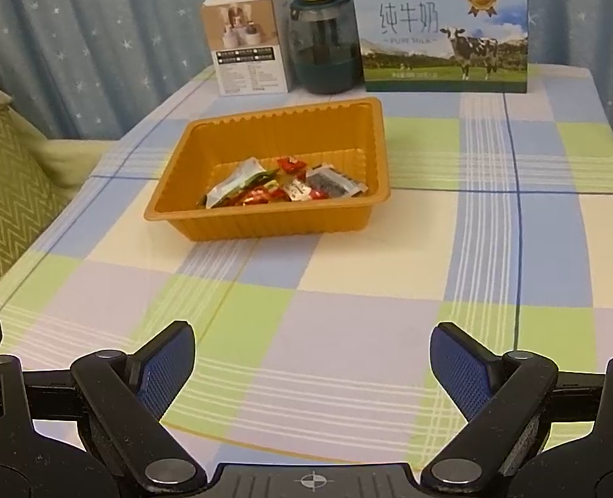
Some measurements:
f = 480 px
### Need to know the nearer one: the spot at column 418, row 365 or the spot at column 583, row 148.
The spot at column 418, row 365, I think.

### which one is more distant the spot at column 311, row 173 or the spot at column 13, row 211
The spot at column 13, row 211 is deeper.

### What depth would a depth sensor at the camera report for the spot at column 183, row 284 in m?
It's about 0.531 m away.

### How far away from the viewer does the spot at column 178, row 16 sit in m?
Depth: 1.038 m.

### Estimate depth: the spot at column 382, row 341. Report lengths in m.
It's roughly 0.432 m from the lens.

